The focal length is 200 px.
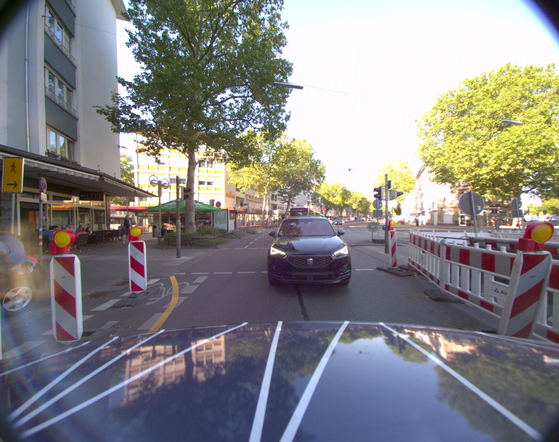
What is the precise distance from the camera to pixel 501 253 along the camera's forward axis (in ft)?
12.1

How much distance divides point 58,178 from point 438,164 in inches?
1534

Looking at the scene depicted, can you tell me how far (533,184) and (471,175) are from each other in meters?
9.79

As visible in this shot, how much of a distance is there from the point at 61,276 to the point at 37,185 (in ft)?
18.7

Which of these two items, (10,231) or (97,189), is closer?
(10,231)

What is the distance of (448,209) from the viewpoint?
40750mm

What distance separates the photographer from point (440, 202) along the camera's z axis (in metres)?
41.8

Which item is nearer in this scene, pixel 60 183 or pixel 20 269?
pixel 20 269

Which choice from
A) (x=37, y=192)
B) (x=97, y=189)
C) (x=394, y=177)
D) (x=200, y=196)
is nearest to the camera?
(x=37, y=192)

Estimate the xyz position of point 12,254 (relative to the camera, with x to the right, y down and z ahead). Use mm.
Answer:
(-4605, 543, 3376)

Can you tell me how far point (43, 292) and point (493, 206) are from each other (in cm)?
5593

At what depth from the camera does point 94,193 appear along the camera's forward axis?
1359 centimetres

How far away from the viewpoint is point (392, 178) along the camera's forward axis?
170 ft

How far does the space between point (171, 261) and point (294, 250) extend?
6298 millimetres

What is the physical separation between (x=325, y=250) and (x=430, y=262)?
2.28 meters

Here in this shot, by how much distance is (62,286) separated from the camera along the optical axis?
7.41ft

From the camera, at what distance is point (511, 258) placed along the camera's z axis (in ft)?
11.7

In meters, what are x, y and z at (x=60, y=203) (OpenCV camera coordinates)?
(-12.85, -1.14, 11.45)

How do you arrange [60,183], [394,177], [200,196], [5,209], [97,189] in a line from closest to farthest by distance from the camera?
[5,209] → [60,183] → [97,189] → [200,196] → [394,177]

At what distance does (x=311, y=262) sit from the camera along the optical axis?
362 cm

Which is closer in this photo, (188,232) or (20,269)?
(20,269)

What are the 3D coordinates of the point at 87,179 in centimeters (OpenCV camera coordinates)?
(-828, -188, 842)

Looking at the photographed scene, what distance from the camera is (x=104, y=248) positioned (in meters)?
11.4
